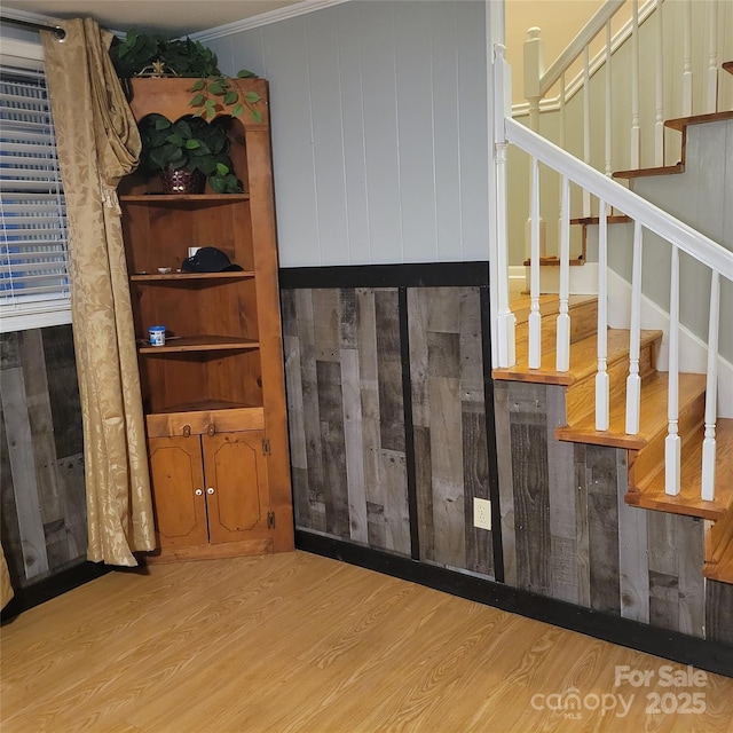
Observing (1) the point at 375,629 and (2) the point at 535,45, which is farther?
(2) the point at 535,45

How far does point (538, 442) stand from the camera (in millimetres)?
2613

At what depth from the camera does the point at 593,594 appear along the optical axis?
2574 mm

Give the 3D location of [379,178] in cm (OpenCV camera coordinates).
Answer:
(5, -72, 287)

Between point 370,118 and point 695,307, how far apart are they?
5.05 ft

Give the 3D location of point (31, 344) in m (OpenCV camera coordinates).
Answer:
(-1.30, -0.09, 2.90)

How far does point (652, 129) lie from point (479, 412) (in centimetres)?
167

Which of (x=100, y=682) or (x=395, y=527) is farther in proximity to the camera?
(x=395, y=527)

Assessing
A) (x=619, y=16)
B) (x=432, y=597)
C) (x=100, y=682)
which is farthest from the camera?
(x=619, y=16)

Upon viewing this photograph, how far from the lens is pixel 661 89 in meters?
3.15

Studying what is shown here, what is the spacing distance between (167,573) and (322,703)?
3.84ft

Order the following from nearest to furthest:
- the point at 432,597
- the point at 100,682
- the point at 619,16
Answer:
1. the point at 100,682
2. the point at 432,597
3. the point at 619,16

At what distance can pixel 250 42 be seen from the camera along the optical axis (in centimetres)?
314

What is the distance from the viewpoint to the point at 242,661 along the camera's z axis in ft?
8.29

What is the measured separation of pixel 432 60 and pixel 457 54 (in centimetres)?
10

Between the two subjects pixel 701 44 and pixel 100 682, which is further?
pixel 701 44

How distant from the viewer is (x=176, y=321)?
11.6ft

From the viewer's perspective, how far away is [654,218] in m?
2.26

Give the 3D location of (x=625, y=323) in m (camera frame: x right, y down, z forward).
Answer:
(1.17, -0.19, 3.38)

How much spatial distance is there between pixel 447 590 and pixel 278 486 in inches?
35.1

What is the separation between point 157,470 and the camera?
322cm

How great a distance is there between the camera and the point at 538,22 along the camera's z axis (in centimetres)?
386

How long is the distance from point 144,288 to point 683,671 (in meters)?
2.62
